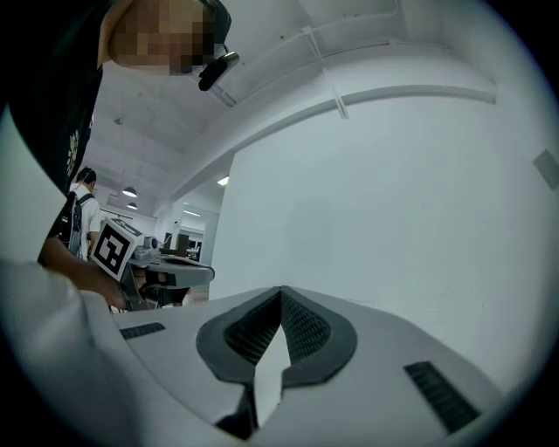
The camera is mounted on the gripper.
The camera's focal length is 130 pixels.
Camera distance of the point at <370, 209>?
1: 101 millimetres
2: 466 millimetres
3: 217 millimetres
2: 466 millimetres

What distance separates the point at <258, 233> from the camera?
1: 770 millimetres
2: 2703 millimetres
3: 1442 millimetres
1: 770 millimetres

Measure how much further back the point at <169, 229> is relative to the point at <258, 129>.
1: 4925 millimetres
2: 1139 millimetres
3: 10240 millimetres
4: 2368 millimetres
4: 2368 millimetres

How far back from the lens is the point at <249, 220>?
1: 212 millimetres
2: 843 millimetres
3: 1681 millimetres
4: 423 millimetres
2: 843 millimetres

Please tell me the depth of the point at <204, 189> as seen from the camera.
1: 38141 millimetres
2: 4023 millimetres
3: 8514 millimetres
4: 18020 millimetres
2: 4023 millimetres

